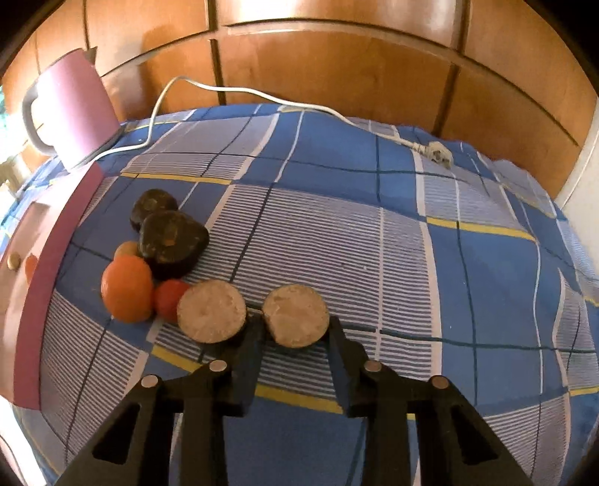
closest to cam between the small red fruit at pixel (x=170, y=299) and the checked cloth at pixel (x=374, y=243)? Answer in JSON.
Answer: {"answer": "small red fruit"}
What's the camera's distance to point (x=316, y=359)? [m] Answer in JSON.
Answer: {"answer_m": 0.113}
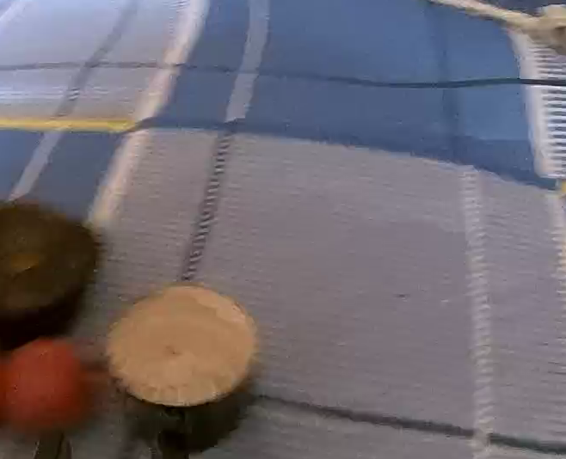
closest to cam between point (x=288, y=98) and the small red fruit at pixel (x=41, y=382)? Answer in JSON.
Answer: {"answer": "small red fruit at pixel (x=41, y=382)"}
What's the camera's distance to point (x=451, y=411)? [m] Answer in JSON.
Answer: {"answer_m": 0.133}
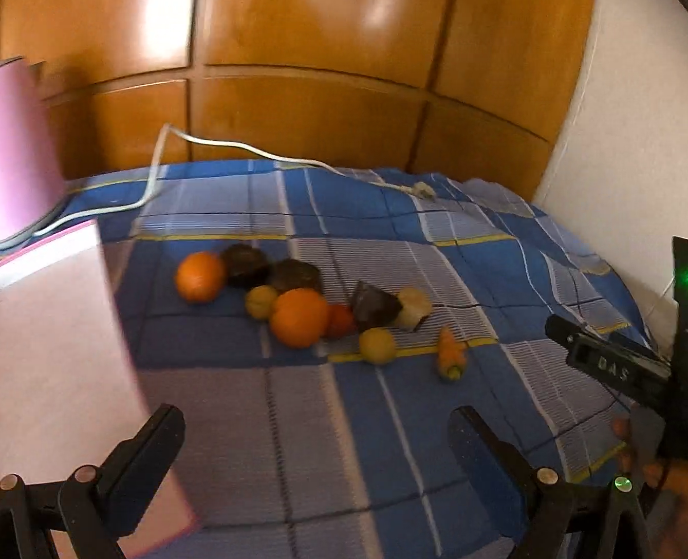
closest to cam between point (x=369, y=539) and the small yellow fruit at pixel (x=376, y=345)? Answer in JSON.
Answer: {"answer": "point (x=369, y=539)"}
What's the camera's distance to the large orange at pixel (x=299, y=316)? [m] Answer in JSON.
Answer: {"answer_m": 0.204}
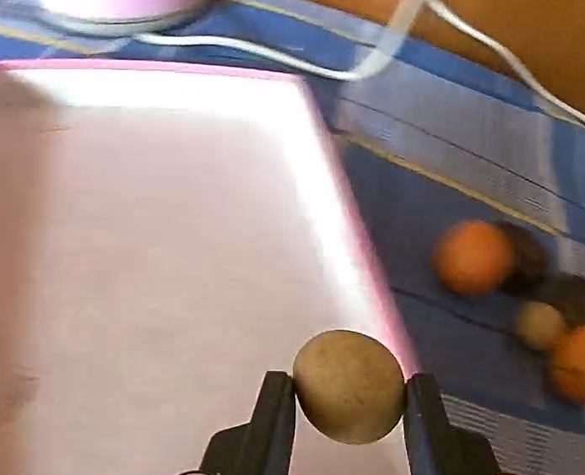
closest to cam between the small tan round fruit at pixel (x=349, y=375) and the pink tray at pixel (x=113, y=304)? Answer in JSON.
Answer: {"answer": "small tan round fruit"}
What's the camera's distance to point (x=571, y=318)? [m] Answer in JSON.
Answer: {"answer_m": 0.242}
